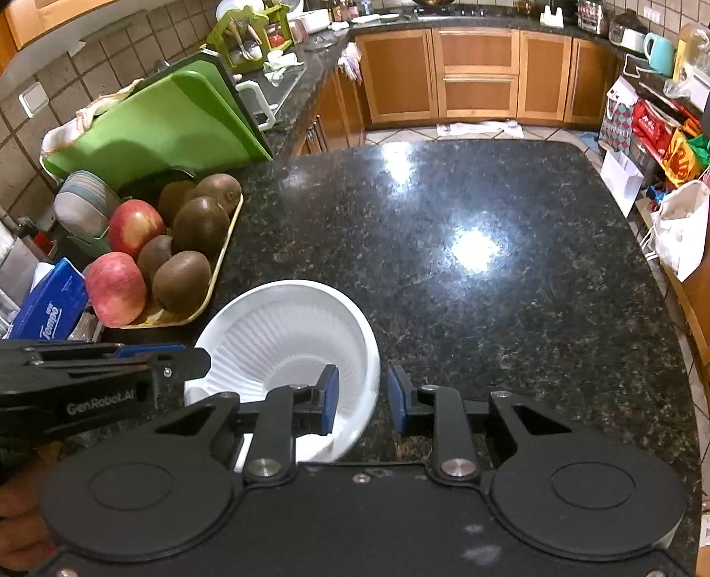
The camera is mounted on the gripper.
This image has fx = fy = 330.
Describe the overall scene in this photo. A black gripper reaches over a dark speckled countertop in a kitchen, with a white bowl between it and the rest of the counter. To the left are a tray of fruit and a green board leaning near the tiled wall. Wooden cabinets line the back, and bags and other items are piled along the right side.
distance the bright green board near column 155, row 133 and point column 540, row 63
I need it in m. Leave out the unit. 2.506
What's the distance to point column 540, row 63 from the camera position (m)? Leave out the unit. 1.712
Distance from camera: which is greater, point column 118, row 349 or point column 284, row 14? point column 284, row 14
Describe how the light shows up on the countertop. As bright, glaring reflections
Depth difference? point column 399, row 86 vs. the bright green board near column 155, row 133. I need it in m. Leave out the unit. 1.684
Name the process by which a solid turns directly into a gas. Sublimation
